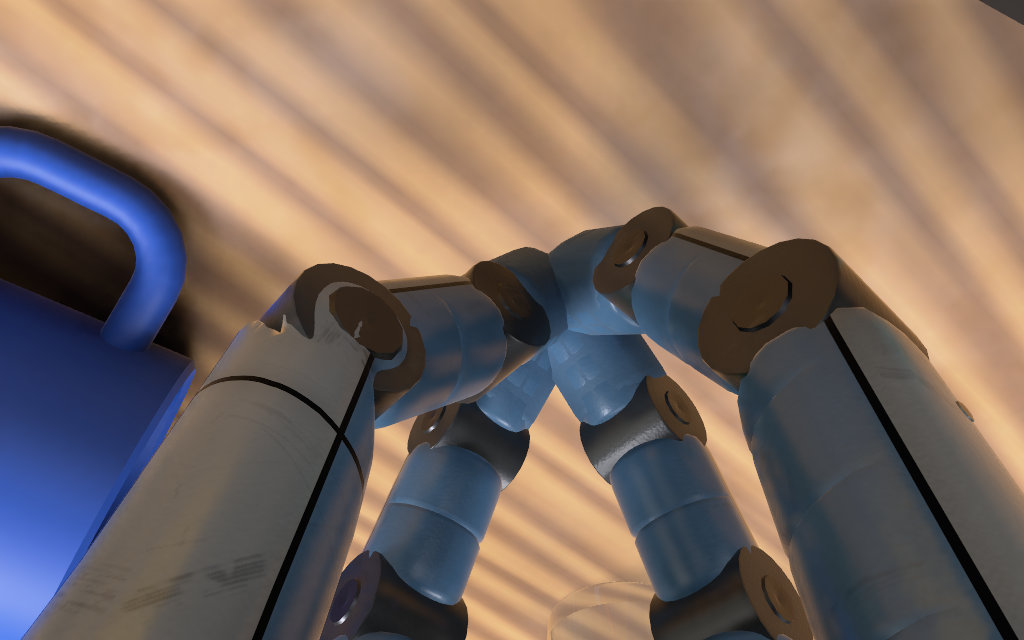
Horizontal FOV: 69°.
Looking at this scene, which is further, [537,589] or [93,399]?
[537,589]

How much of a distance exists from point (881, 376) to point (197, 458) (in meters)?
0.057

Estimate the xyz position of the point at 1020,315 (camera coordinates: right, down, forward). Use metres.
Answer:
(0.128, -0.001, 0.187)

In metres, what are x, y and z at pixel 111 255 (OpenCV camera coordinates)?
(-0.100, -0.016, 0.186)

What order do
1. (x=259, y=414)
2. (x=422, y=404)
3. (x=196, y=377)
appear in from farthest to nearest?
1. (x=196, y=377)
2. (x=422, y=404)
3. (x=259, y=414)

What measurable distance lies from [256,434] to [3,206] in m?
0.157

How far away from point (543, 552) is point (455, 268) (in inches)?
4.63

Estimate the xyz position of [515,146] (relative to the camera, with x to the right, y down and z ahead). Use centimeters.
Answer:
(0.1, -3.8, 16.4)

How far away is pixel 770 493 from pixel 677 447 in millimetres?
56

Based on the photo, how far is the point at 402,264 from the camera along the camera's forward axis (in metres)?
0.184

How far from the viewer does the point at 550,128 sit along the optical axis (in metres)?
0.161

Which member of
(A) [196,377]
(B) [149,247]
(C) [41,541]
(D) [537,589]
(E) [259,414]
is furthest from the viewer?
(D) [537,589]

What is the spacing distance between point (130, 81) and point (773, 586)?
158 millimetres

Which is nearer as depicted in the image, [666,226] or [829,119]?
[666,226]

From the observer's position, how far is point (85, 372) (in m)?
0.160

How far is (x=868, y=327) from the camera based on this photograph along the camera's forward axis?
6.8 cm

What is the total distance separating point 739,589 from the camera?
107 mm

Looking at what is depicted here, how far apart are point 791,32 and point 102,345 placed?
0.163 meters

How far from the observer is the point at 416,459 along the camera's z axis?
0.127 metres

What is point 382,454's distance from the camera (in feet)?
0.743

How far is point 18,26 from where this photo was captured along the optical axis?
0.152 m

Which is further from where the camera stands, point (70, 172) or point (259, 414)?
point (70, 172)

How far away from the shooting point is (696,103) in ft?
0.515
